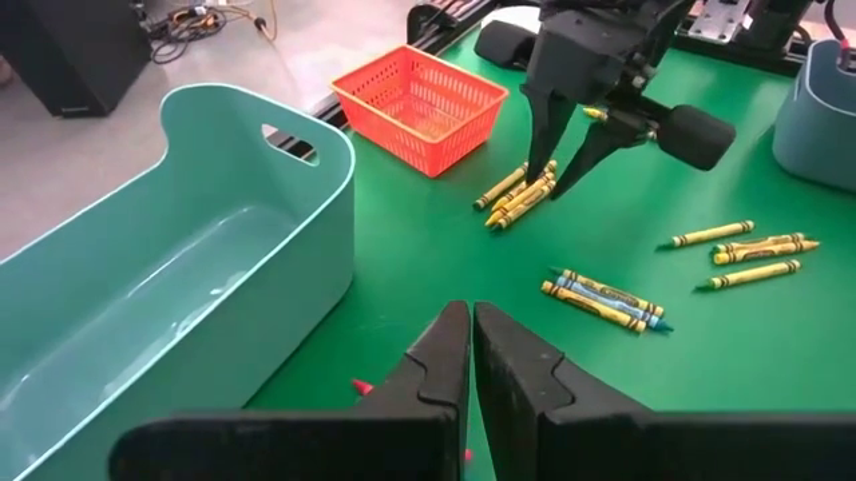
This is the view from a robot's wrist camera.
Planning a pinch grasp on the orange basket: how wide is it (centimetres)? Answer in JSON. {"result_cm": 16.1}
The orange basket and the teal bin seen at 165,298: which of them is farther from the lens? Answer in JSON. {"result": "orange basket"}
Need depth of the blue crayon seen at 656,325 from the camera. Measure in centimetres. Answer in JSON. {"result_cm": 31.8}
What's the distance to the yellow crayon seen at 559,293 from the camera position (centimetres)? Answer in JSON. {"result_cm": 33.6}
